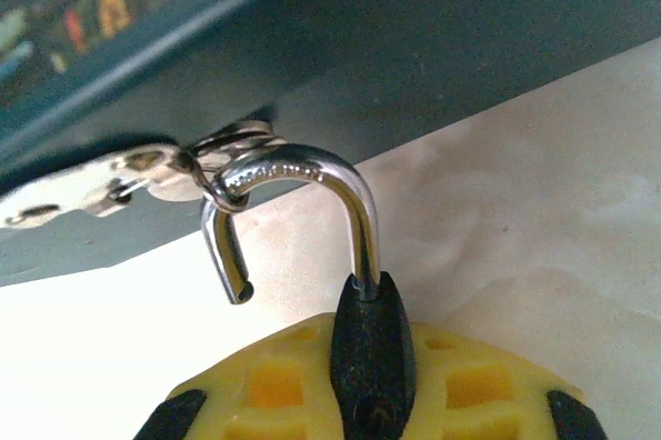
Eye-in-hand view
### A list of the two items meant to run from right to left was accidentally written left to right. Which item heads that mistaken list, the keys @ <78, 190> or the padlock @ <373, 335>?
the keys

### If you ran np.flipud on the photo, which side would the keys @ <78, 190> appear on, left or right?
left

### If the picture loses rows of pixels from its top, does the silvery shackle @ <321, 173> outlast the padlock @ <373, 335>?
no

